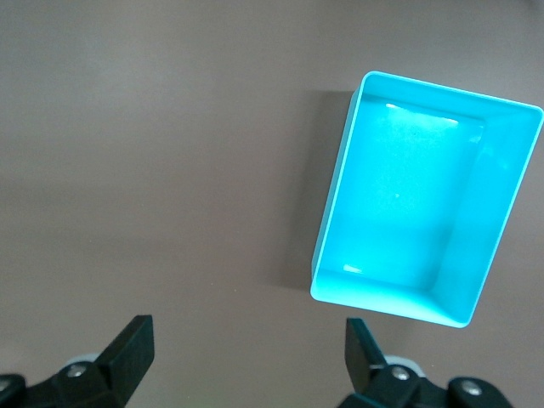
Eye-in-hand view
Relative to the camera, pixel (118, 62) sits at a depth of 50.8 cm.
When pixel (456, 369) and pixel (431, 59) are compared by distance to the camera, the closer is pixel (431, 59).
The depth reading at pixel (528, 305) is 57.7 cm.
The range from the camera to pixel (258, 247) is 56.6 cm.
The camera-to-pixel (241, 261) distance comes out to 57.2 cm.
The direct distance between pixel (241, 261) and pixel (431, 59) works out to 44.2 cm.
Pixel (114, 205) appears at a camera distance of 55.5 cm.
